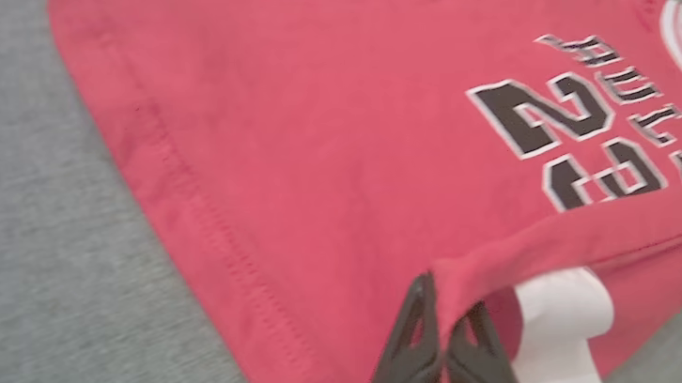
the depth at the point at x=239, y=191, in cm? about 16.4 centimetres
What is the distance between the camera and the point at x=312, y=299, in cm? about 14.4 centimetres
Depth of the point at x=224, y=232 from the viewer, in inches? about 6.0 inches
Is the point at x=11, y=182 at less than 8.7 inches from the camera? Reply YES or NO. YES
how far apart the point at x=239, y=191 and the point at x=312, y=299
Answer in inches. about 1.8 inches
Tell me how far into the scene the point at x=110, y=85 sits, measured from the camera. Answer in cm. about 17.8 centimetres
